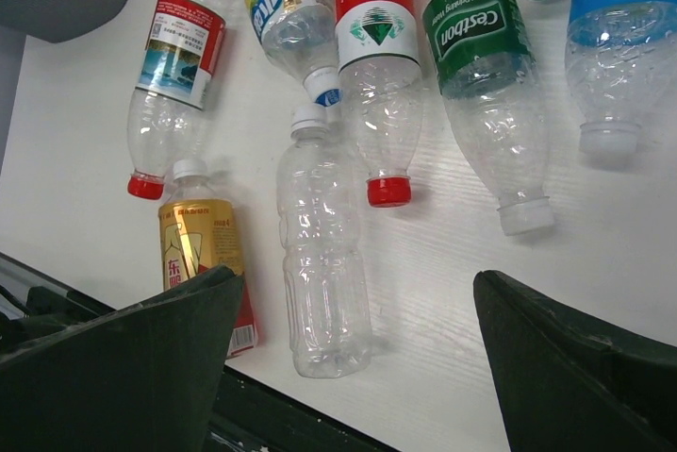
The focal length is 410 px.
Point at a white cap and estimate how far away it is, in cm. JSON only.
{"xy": [528, 216], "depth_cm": 25.4}
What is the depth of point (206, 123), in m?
0.426
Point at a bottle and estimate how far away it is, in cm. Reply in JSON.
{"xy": [489, 84], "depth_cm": 25.4}
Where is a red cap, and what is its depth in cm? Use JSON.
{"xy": [389, 189], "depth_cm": 29.4}
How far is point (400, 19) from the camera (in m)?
0.286
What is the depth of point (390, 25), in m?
0.283
